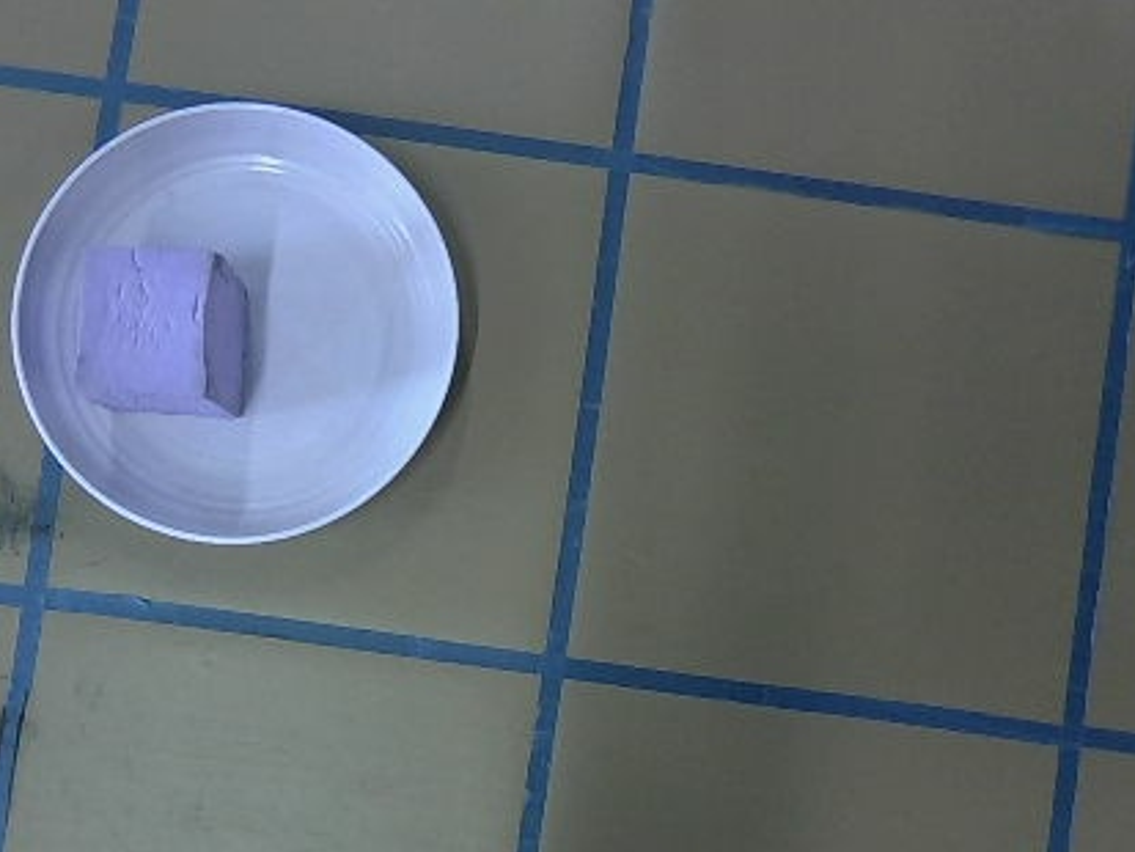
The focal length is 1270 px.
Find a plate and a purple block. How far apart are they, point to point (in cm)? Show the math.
Plate: pixel (336, 251), depth: about 59.1 cm
Purple block: pixel (166, 311), depth: about 52.8 cm
Gap across the image: about 7.4 cm
Depth gap = 59.1 - 52.8 = 6.3 cm
Total distance = sqrt(gap across the image^2 + depth gap^2) = sqrt(7.4^2 + 6.3^2) = 9.7 cm
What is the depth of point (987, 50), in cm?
60.4
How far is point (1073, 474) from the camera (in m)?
0.592
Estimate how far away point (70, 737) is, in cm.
58.1
